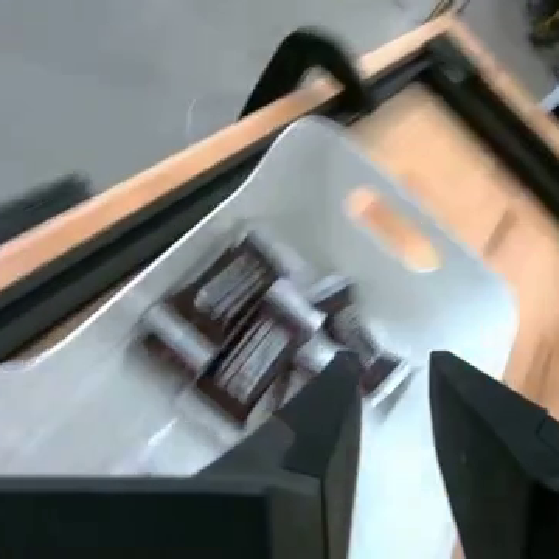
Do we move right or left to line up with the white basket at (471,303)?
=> right
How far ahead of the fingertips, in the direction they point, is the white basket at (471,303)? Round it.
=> about 14 cm
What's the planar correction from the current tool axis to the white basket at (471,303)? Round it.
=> right 5 cm / down 4 cm
